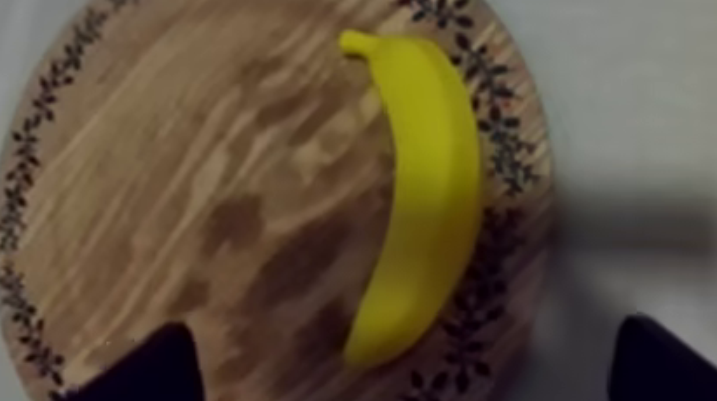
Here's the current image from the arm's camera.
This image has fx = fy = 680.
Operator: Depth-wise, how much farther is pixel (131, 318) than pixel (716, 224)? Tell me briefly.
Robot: Close to 0.064 metres.
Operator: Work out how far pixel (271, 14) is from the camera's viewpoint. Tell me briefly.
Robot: The camera is 0.329 metres from pixel (271, 14).
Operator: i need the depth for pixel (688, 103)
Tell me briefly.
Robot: It's about 0.268 metres away.
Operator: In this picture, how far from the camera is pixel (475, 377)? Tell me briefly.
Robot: Pixel (475, 377) sits about 0.260 metres away.
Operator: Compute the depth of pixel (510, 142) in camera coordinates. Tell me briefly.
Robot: 0.275 metres or so.
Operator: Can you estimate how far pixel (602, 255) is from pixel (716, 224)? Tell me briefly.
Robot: Around 0.051 metres, point to point.
